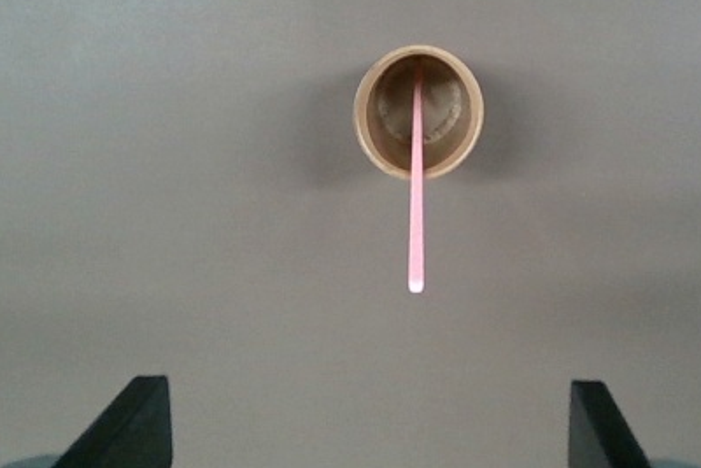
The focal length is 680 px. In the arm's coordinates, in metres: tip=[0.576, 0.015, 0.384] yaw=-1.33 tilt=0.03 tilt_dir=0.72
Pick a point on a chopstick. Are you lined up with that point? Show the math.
Chopstick: at (417, 207)
Where the gripper would land: (410, 181)
Offset right in the image ≈ 0.008 m
Offset up in the image ≈ 0.004 m
Image right, in the arm's axes = (cos(yaw), sin(yaw)) = (cos(-1.33), sin(-1.33)) = (0.238, -0.971)
Image up, in the arm's axes = (-sin(yaw), cos(yaw)) = (0.971, 0.238)
Move = offset right × image right + offset up × image up = 0.008 × (0.238, -0.971) + 0.004 × (0.971, 0.238) = (0.006, -0.007) m
Target = tip + move = (0.576, 0.015) + (0.006, -0.007) = (0.582, 0.008) m
Distance to move = √(0.006² + (-0.007)²) = 0.009 m
Lined up (within 0.02 m)? 0.009 < 0.02, so yes
